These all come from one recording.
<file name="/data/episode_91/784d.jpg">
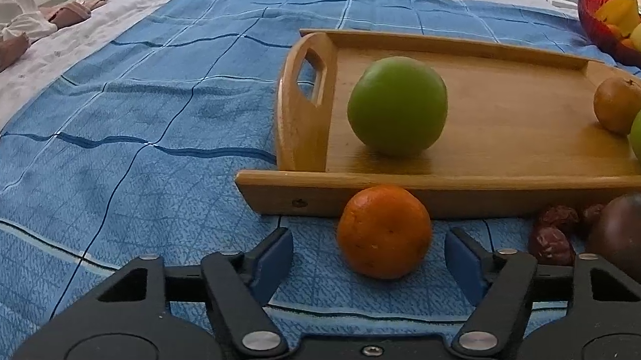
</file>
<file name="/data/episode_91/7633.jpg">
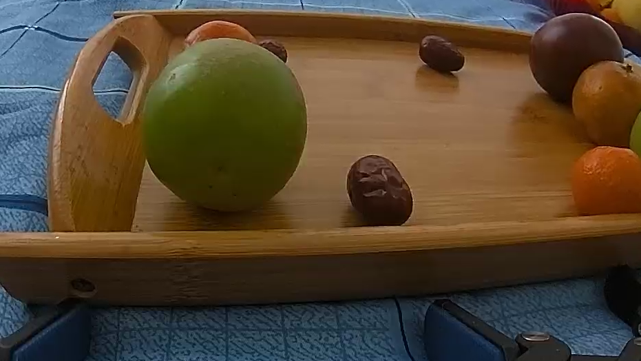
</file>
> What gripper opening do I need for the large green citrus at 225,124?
~5.6 cm.
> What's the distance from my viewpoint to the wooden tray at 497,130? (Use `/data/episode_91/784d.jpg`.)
~26.9 cm.
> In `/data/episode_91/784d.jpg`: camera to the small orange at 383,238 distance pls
~14.8 cm.
